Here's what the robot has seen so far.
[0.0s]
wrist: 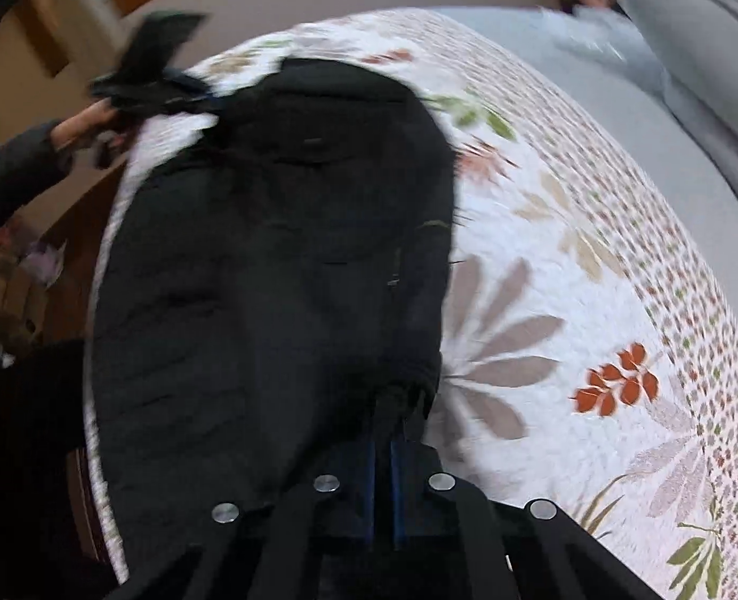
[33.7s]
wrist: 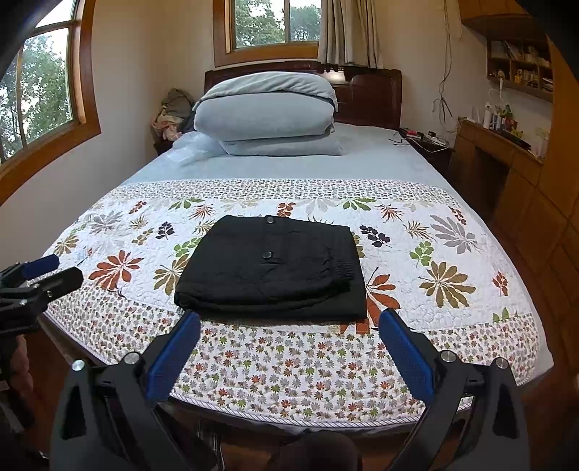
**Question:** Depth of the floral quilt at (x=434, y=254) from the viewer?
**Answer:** 18.1 inches

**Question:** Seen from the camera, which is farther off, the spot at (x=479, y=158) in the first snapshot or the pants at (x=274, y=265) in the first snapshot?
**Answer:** The spot at (x=479, y=158) in the first snapshot

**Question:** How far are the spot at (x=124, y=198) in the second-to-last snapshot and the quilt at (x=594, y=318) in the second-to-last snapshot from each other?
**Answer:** 26.1 inches

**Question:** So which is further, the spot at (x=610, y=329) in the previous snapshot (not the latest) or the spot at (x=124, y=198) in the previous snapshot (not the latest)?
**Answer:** The spot at (x=124, y=198) in the previous snapshot (not the latest)

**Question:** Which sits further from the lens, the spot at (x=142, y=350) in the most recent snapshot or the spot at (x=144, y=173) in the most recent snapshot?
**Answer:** The spot at (x=144, y=173) in the most recent snapshot

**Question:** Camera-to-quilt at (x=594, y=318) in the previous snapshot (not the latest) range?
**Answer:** 10.0 inches

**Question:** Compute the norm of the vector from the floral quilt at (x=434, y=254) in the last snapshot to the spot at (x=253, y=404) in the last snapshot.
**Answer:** 19.6 inches

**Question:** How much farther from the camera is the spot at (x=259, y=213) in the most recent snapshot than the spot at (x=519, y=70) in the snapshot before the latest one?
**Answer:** 9.2 inches

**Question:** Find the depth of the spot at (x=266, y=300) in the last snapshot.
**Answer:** 13.2 inches

